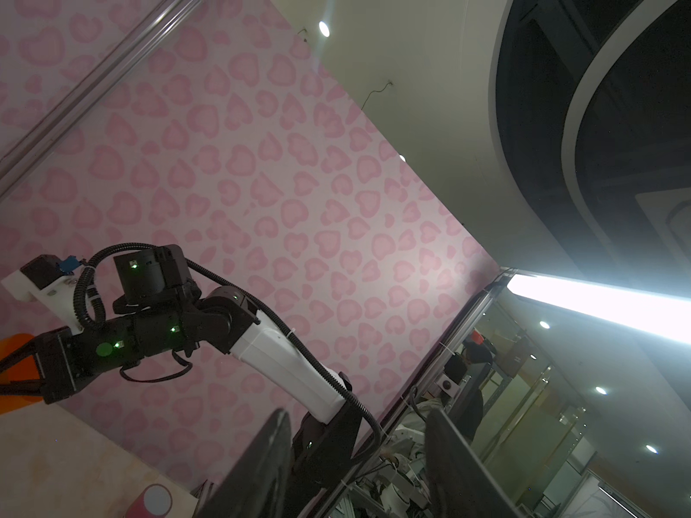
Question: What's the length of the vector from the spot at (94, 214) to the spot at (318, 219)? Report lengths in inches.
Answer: approx 19.7 inches

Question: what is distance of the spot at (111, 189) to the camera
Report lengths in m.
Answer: It's about 0.670 meters away.

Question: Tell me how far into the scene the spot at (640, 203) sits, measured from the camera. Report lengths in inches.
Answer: Maybe 65.6 inches.

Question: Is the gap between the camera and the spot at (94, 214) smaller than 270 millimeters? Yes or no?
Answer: no

